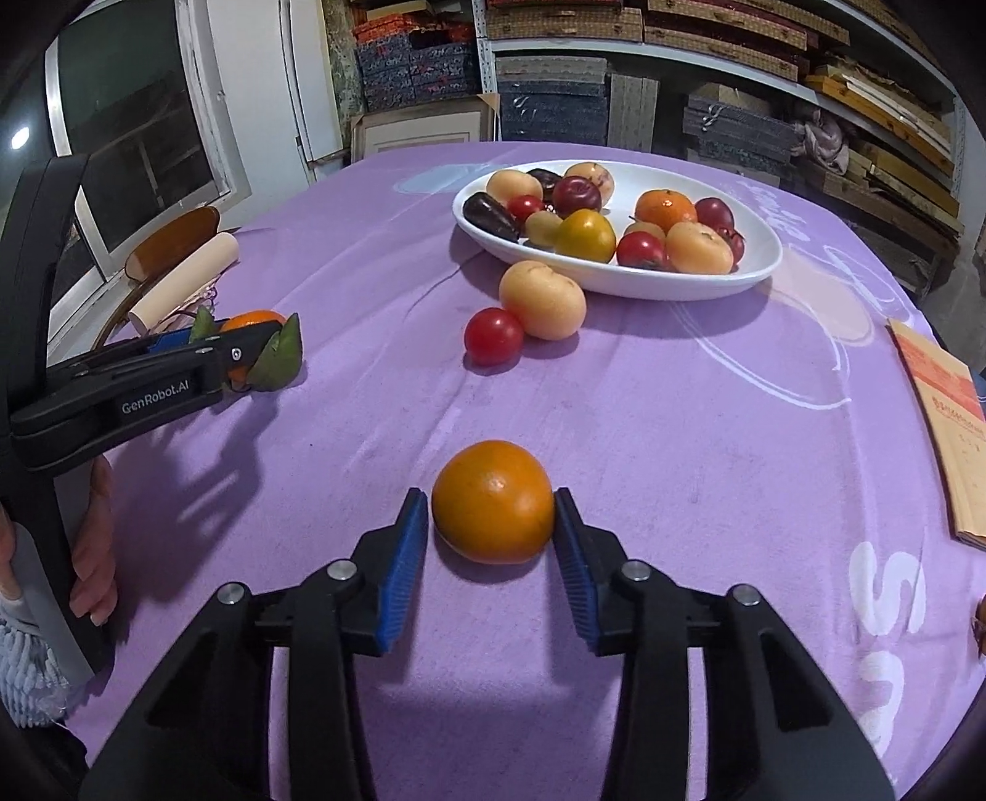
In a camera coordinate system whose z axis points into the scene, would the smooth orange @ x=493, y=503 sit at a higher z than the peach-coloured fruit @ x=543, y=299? no
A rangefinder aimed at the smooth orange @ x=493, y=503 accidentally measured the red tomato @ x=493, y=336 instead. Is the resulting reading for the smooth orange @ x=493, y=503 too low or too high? too high
